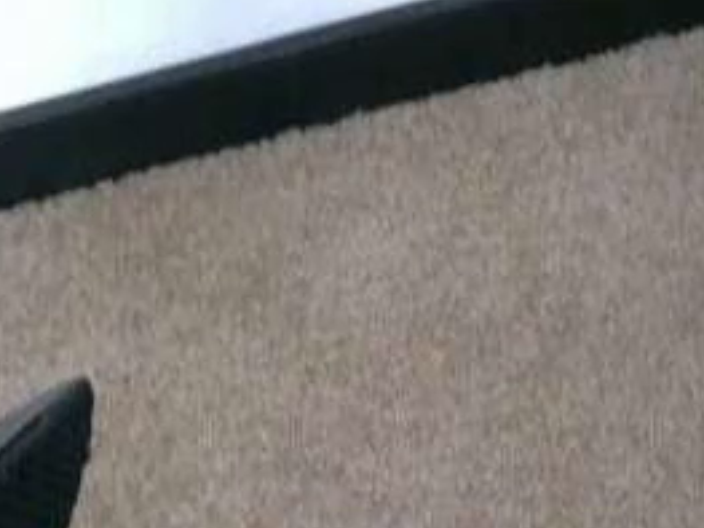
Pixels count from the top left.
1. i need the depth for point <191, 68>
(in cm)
Depth: 50.9 centimeters.
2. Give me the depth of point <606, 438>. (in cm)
Somewhere near 41.9 centimeters.
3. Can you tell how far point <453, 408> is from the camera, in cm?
About 43.7 centimeters from the camera.
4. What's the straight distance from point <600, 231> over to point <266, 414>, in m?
Around 0.197 meters, point to point.
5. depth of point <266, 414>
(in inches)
The depth is 17.7 inches.
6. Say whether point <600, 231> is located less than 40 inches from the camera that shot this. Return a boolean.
true
